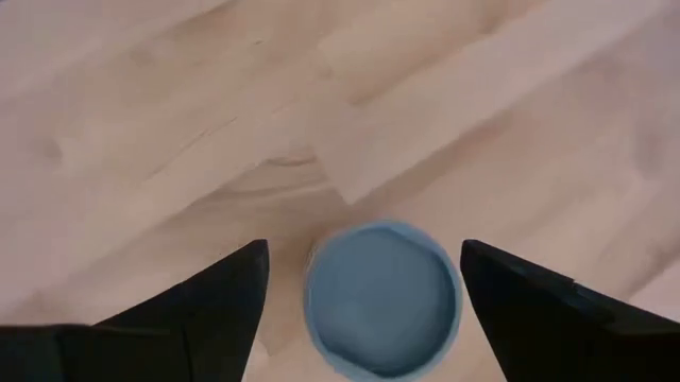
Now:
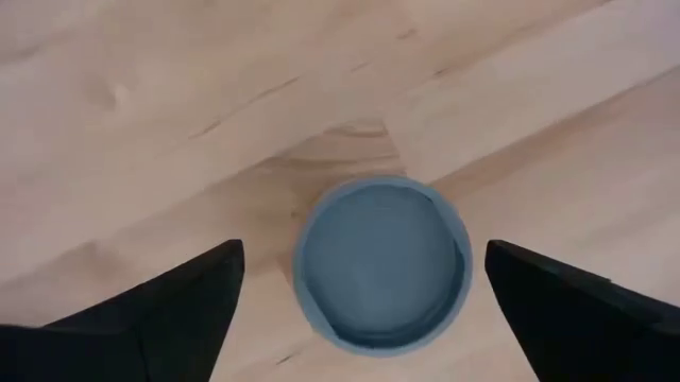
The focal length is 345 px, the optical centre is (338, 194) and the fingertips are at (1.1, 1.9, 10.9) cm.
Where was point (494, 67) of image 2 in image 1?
[403, 93]
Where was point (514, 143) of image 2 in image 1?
[429, 156]
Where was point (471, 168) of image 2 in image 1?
[395, 181]
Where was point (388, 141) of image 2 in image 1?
[318, 166]
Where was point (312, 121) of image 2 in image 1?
[248, 156]
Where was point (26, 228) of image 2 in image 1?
out of view
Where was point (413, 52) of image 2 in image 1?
[332, 88]
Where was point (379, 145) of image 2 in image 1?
[310, 170]
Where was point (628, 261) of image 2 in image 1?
[548, 252]
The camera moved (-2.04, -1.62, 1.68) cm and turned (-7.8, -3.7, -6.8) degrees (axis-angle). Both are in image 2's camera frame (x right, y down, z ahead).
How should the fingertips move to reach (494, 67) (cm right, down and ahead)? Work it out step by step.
Same point in image 1: (403, 93)
Lens distortion: small
Without the rotation = (403, 93) rotated by (7.8, 3.7, 6.8) degrees = (446, 48)
Shift in x = 446 - 494 = -48 px
Pixels from centre = 446 - 338 = 108 px
Depth = (focal length * move right - pixels from centre * move ahead) / shift = (345 * (-2.04) - 108 * 1.68) / (-48) = (-703.8 - 181.44) / (-48) = -885.24 / (-48) = 18.4 cm
Right of the camera = (x - centre x) * depth / focal length = (494 - 338) * 18.4 / 345 = 8.3 cm
Down from the camera = (y - centre y) * depth / focal length = (67 - 194) * 18.4 / 345 = -6.8 cm
Offset = (right, down, depth) - fingertips = (8.3, -6.8, 18.4) - (1.1, 1.9, 10.9) = (7.2, -8.7, 7.5) cm
Is that point where the fingertips would close? no
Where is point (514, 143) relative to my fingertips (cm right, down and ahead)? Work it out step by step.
Same point in image 1: (429, 156)
Lens distortion: small
Without the rotation = (429, 156) rotated by (7.8, 3.7, 6.8) degrees = (463, 119)
Shift in x = 463 - 514 = -51 px
Pixels from centre = 463 - 338 = 125 px
Depth = (focal length * move right - pixels from centre * move ahead) / shift = (345 * (-2.04) - 125 * 1.68) / (-51) = (-703.8 - 210) / (-51) = -913.8 / (-51) = 17.9 cm
Right of the camera = (x - centre x) * depth / focal length = (514 - 338) * 17.9 / 345 = 9.1 cm
Down from the camera = (y - centre y) * depth / focal length = (143 - 194) * 17.9 / 345 = -2.6 cm
Offset = (right, down, depth) - fingertips = (9.1, -2.6, 17.9) - (1.1, 1.9, 10.9) = (8.0, -4.5, 7.0) cm
Is that point where the fingertips would close? no
